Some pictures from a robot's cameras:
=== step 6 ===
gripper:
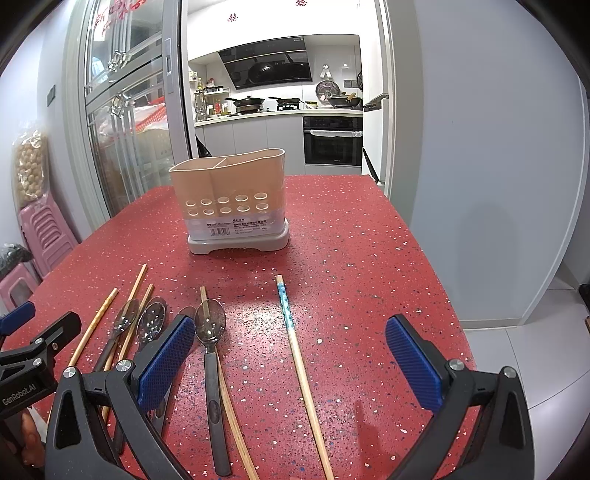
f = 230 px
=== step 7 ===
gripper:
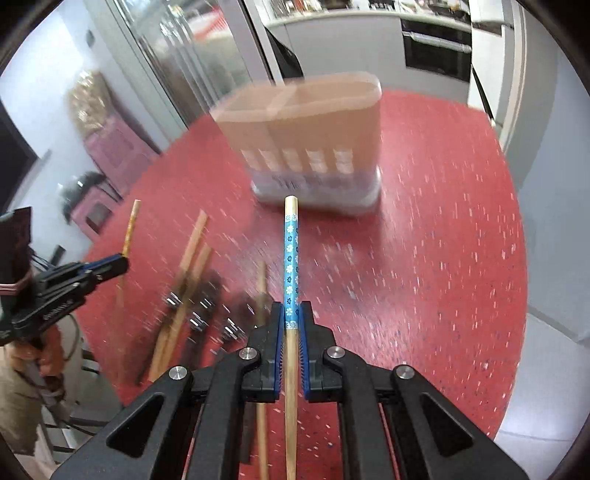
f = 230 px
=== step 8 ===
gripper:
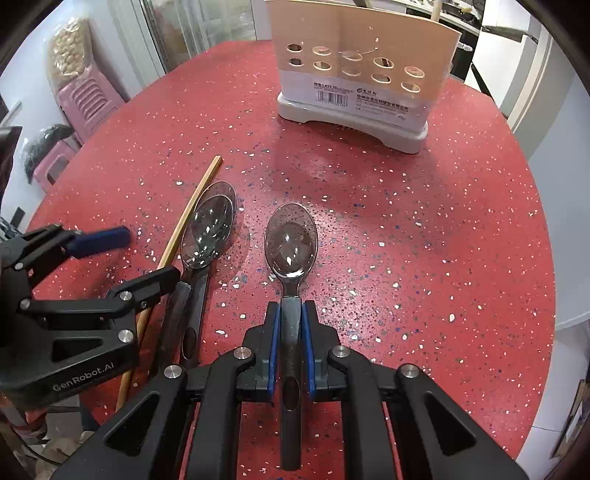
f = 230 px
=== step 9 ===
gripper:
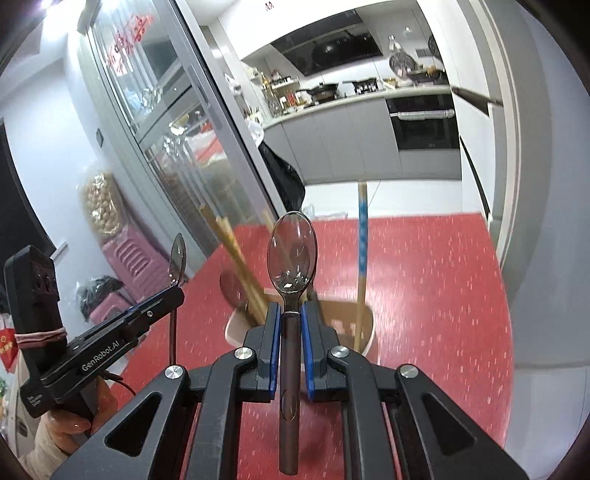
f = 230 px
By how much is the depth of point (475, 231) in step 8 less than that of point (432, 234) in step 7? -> 0.056 m
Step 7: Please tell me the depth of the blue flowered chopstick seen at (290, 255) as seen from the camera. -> 0.125 m
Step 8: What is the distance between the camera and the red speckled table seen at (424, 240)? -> 0.143 m
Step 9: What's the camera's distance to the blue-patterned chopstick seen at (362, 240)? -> 0.183 m
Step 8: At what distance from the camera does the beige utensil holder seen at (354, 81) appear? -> 0.138 m
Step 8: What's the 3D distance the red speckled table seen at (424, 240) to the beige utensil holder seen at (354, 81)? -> 0.135 m
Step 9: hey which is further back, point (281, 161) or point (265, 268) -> Point (281, 161)
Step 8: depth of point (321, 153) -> 0.181 m
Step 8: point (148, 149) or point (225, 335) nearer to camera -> Point (225, 335)
